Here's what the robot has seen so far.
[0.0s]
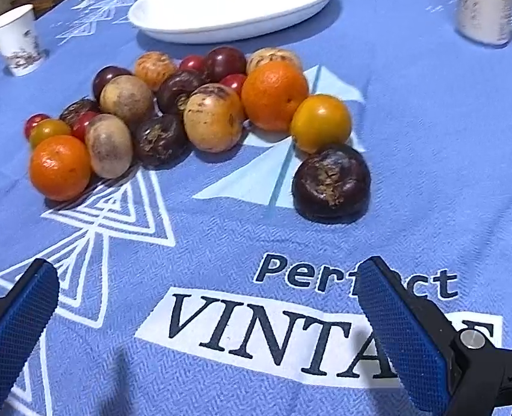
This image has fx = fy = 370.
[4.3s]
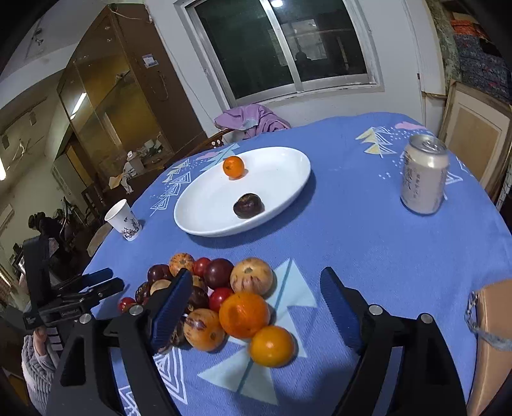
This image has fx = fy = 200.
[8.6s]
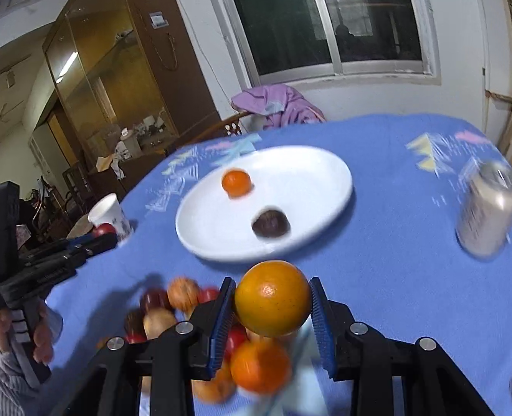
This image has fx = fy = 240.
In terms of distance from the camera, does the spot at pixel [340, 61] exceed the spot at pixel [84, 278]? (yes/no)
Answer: yes
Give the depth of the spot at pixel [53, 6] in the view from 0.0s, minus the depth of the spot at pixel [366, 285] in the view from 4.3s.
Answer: 79.7 centimeters
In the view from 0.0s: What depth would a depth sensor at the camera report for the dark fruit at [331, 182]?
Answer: 19.4 centimeters
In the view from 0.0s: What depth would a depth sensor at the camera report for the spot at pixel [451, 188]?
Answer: 20.1 centimeters
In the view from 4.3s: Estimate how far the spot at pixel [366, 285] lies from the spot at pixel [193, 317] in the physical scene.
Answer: 17.1 centimeters
